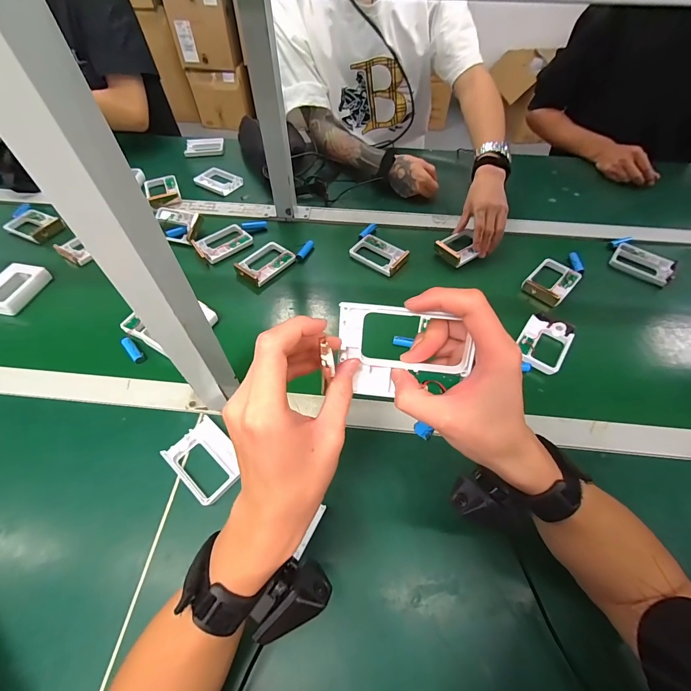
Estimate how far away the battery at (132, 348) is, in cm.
51.3
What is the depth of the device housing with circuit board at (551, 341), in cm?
52.0
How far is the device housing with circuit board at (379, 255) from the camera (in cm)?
63.9
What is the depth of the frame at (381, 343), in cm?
23.7
